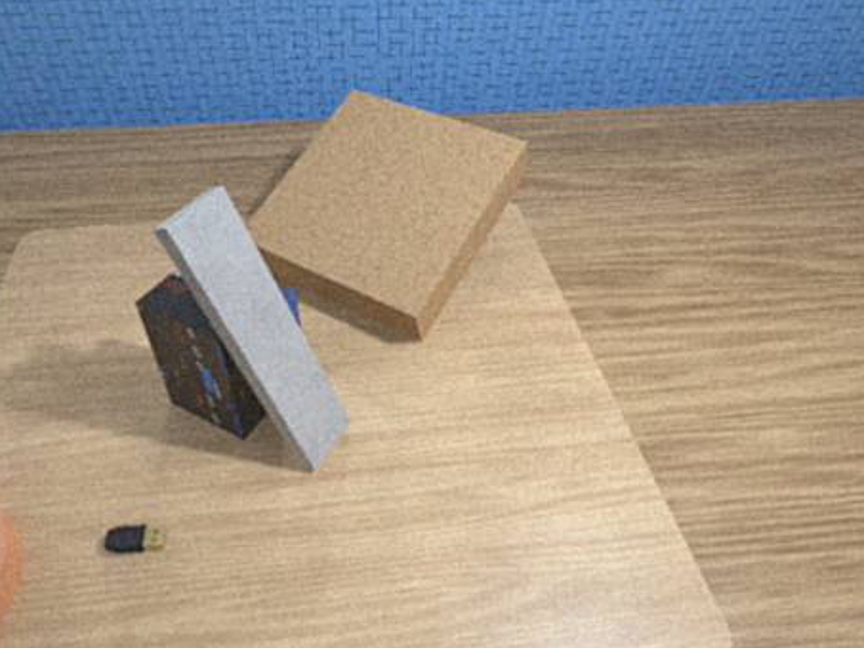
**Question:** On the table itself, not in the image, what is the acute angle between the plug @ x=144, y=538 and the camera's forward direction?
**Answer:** 79 degrees

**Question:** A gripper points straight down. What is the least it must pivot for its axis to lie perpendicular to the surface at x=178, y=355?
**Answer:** 90 degrees

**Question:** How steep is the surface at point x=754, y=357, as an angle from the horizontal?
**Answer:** 0 degrees

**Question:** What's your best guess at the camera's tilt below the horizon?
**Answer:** 44 degrees

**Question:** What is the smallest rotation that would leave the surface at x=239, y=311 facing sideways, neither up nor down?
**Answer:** 26 degrees

